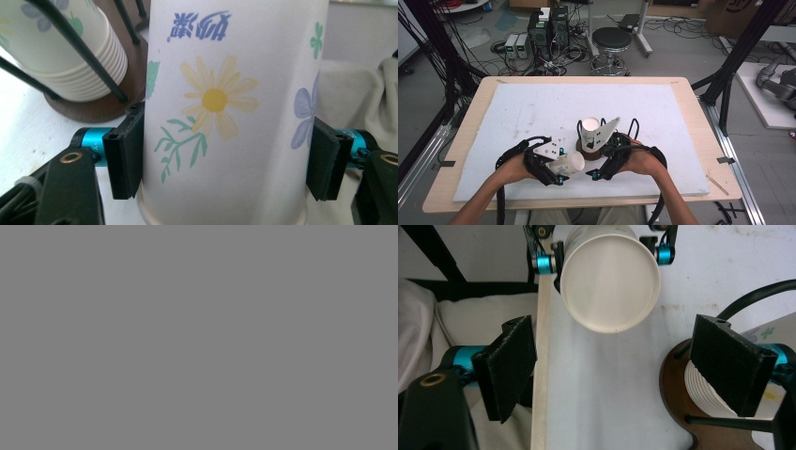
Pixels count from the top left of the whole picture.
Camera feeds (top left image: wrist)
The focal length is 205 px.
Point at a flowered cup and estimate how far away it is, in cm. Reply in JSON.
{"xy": [221, 99], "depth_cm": 4.7}
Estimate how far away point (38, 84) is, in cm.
16.3
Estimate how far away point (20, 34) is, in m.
0.112
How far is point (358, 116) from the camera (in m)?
0.319
